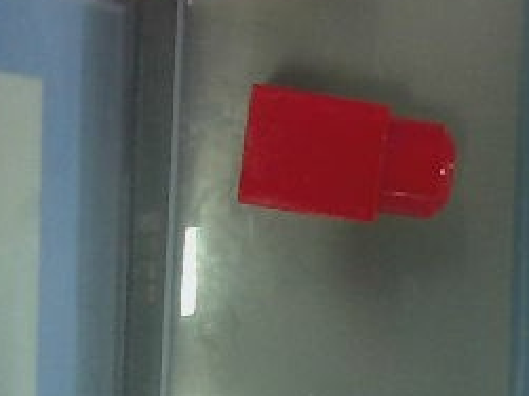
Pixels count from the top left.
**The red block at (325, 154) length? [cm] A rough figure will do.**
Looks like 5 centimetres.

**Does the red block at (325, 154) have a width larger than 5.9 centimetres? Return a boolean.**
False

